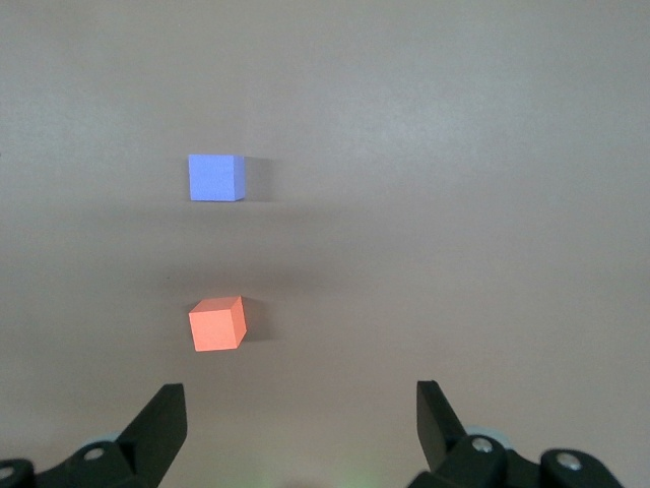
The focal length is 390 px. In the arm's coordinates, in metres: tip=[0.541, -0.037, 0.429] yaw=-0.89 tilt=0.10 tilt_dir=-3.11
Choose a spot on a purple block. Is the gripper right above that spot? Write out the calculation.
Purple block: at (215, 179)
Where the gripper would land: (334, 229)
Gap right in the picture ≈ -0.152 m
Gap up in the picture ≈ 0.077 m
Picture right, in the arm's axes = (cos(yaw), sin(yaw)) = (cos(-0.89), sin(-0.89)) = (0.629, -0.777)
Picture up, in the arm's axes = (-sin(yaw), cos(yaw)) = (0.777, 0.629)
Move = gap right × picture right + gap up × picture up = -0.152 × (0.629, -0.777) + 0.077 × (0.777, 0.629) = (-0.036, 0.167) m
Target = tip + move = (0.541, -0.037) + (-0.036, 0.167) = (0.505, 0.130) m
Distance to move = √((-0.036)² + 0.167²) = 0.171 m
Lined up (within 0.02 m)? 0.171 ≥ 0.02, so no
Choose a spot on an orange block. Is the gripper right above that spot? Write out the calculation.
Orange block: at (215, 324)
Where the gripper would land: (334, 229)
Gap right in the picture ≈ -0.170 m
Gap up in the picture ≈ -0.129 m
Picture right, in the arm's axes = (cos(yaw), sin(yaw)) = (cos(-0.89), sin(-0.89)) = (0.629, -0.777)
Picture up, in the arm's axes = (-sin(yaw), cos(yaw)) = (0.777, 0.629)
Move = gap right × picture right + gap up × picture up = -0.170 × (0.629, -0.777) + (-0.129) × (0.777, 0.629) = (-0.207, 0.051) m
Target = tip + move = (0.541, -0.037) + (-0.207, 0.051) = (0.334, 0.014) m
Distance to move = √((-0.207)² + 0.051²) = 0.213 m
Lined up (within 0.02 m)? 0.213 ≥ 0.02, so no
